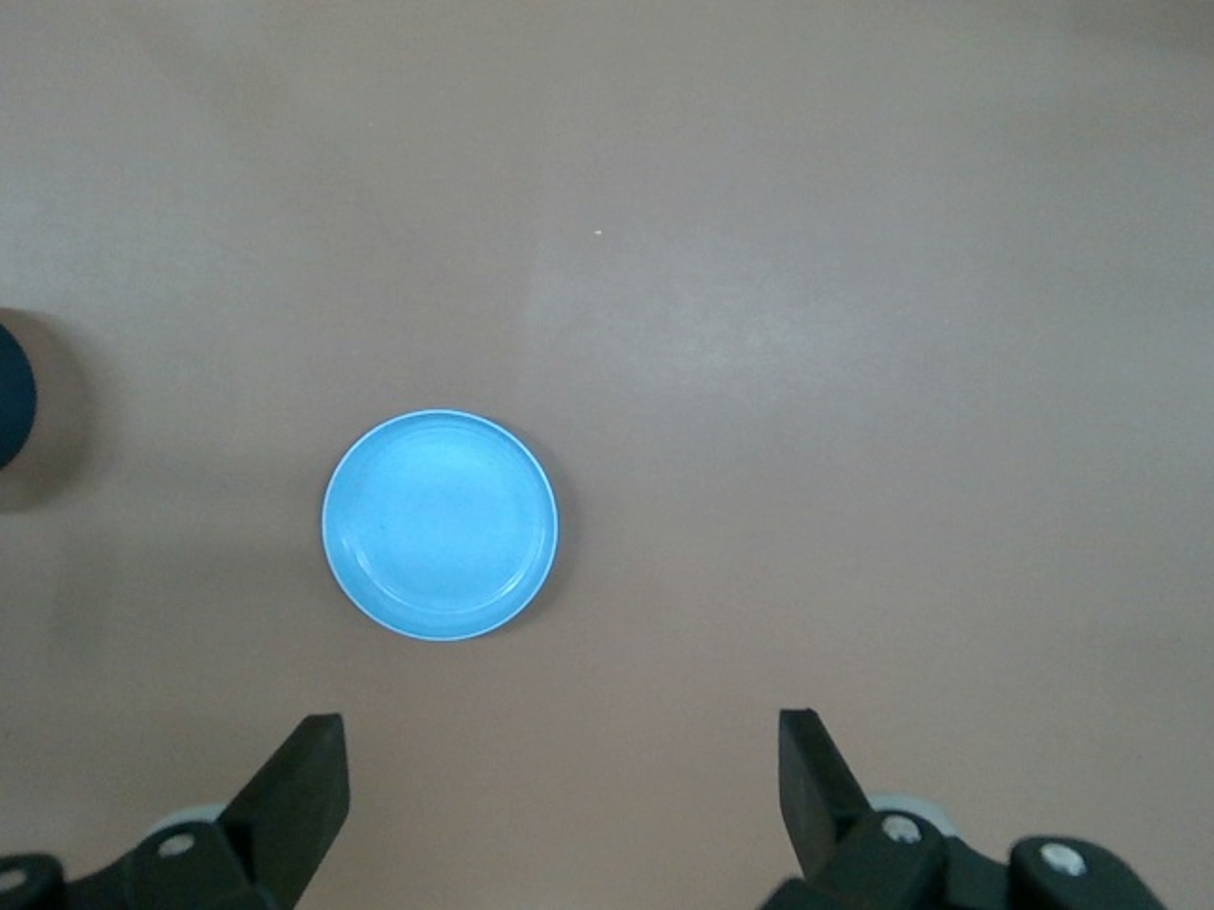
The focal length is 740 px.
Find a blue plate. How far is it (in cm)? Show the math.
Pixel: (441, 503)
Edges: (323, 525), (556, 525)
Size in pixels = 556 - 323 = 233 px
True size ≈ 19.8 cm
Distance from the camera = focal length · true size / size in pixels = 740 · 19.8 / 233 = 62.9 cm
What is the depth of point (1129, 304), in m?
0.642
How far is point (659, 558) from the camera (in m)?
0.650
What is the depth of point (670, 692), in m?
0.662
